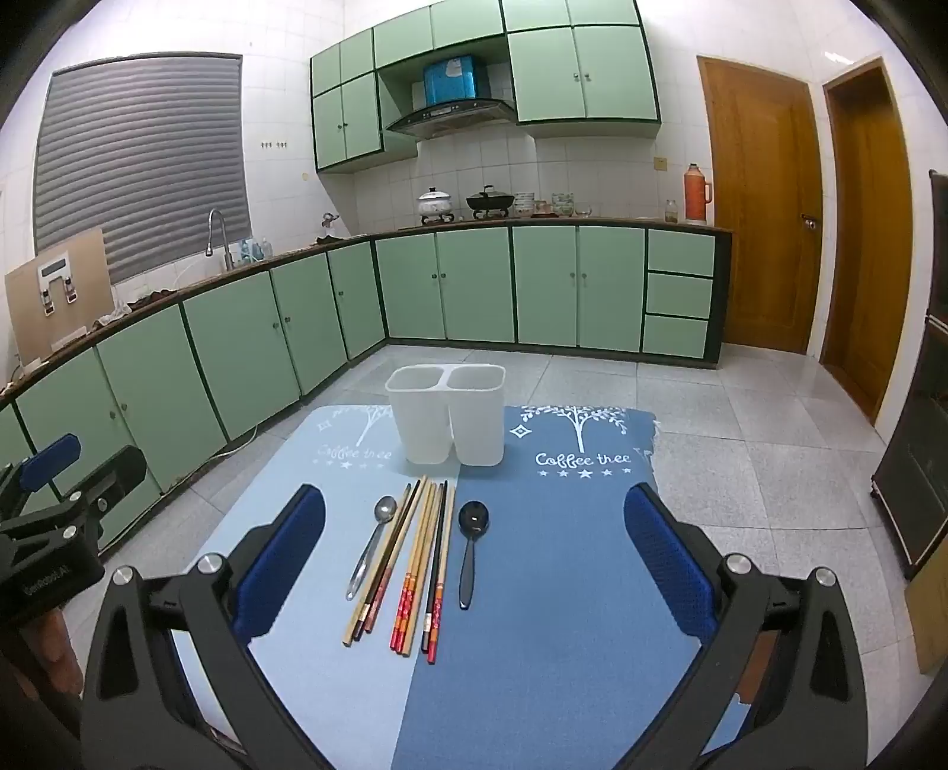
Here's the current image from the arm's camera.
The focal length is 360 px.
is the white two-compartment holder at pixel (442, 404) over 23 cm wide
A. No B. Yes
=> A
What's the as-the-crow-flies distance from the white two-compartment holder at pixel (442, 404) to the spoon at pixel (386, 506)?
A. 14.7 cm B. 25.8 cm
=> A
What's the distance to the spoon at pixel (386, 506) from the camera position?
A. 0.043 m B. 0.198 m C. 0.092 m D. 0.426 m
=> D
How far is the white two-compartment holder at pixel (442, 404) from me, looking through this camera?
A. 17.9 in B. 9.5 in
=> A
